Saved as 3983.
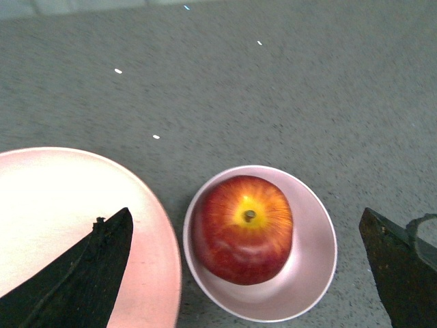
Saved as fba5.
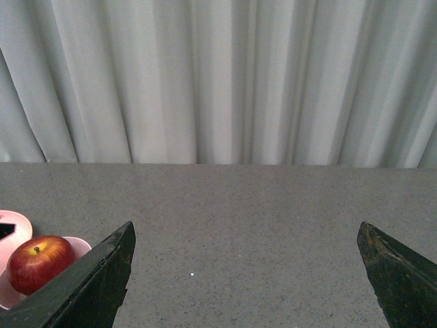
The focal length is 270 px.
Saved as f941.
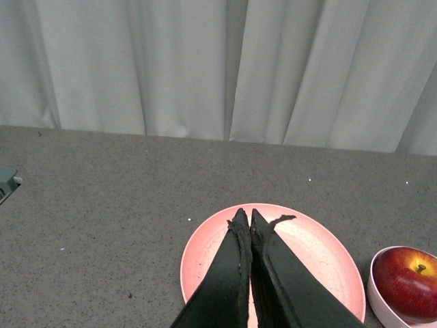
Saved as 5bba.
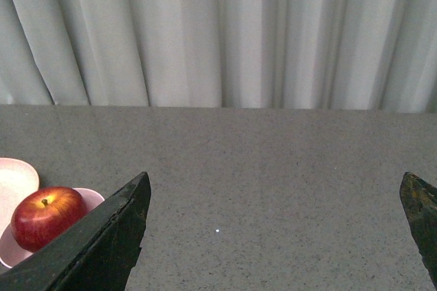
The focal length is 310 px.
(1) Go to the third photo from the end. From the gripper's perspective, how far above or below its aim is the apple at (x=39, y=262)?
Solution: down by 0.209 m
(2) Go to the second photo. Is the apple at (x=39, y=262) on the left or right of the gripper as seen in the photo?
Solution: left
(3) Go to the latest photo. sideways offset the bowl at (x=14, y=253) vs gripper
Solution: left by 0.288 m
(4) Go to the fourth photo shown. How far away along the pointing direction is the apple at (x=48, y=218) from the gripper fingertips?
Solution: 0.162 m
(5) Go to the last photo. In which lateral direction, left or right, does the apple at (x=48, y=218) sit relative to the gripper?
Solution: left
